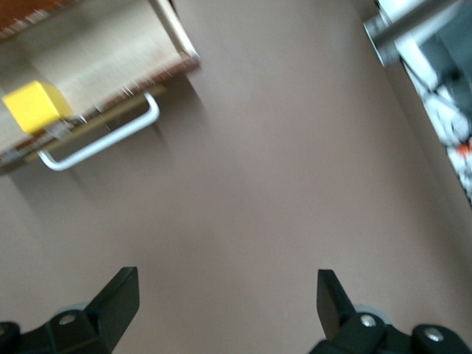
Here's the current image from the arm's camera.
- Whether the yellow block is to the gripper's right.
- No.
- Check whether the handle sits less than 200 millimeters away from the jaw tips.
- No.
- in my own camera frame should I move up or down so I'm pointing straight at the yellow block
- Up.
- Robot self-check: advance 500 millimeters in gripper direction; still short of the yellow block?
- No.
